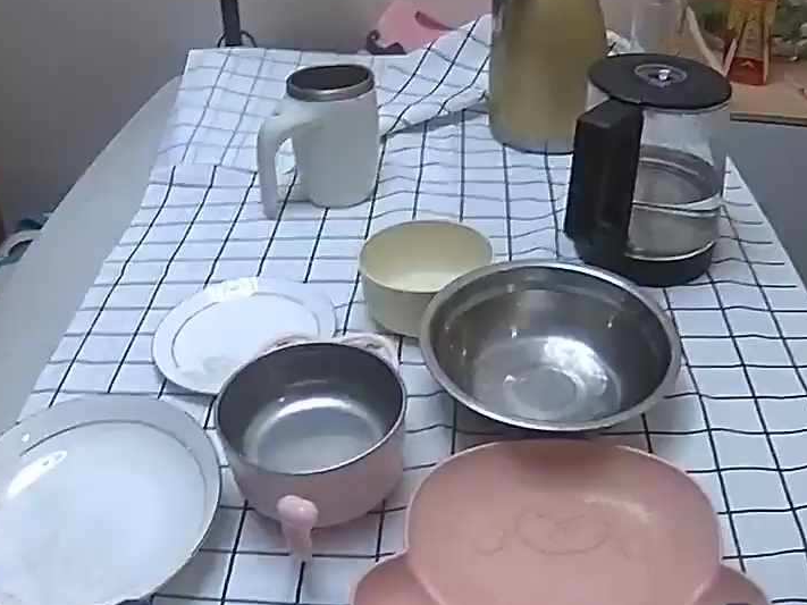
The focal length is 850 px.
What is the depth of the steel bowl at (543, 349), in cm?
61.6
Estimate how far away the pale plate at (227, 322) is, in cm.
72.9
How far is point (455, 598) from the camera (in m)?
0.493
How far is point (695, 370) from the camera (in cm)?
64.8
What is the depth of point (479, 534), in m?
0.533
